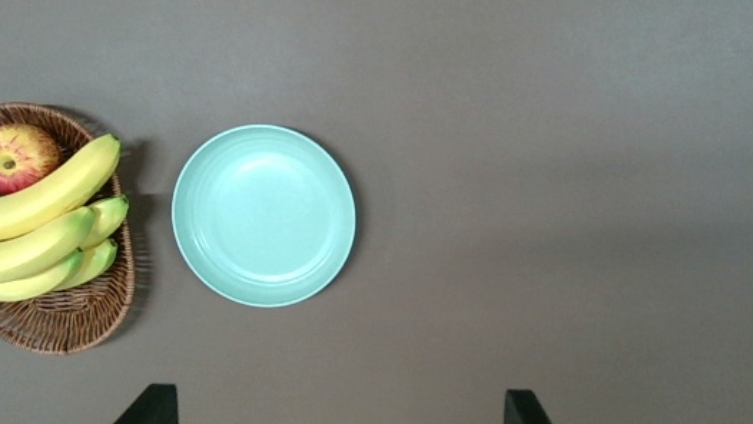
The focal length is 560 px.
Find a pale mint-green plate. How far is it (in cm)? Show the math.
Pixel: (262, 201)
Endpoints: (172, 215), (355, 215)
Size in the image = 355 - 172 = 183 px
Actual size ≈ 19.8 cm
Distance = focal length * actual size / size in the image = 560 * 19.8 / 183 = 60.6 cm
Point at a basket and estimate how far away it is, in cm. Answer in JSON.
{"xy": [59, 323], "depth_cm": 63.7}
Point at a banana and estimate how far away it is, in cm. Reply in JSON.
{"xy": [10, 215], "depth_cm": 53.5}
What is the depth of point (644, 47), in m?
0.57
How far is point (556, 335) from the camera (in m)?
0.63
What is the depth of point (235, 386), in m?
0.66
